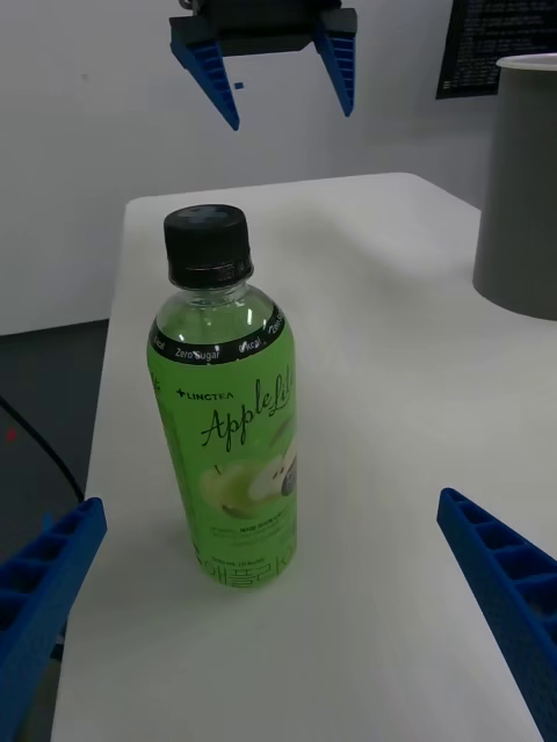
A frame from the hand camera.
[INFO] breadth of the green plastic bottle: 6 cm
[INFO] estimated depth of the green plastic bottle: 17 cm
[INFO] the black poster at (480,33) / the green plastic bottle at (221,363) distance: 170 cm
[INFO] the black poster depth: 136 cm
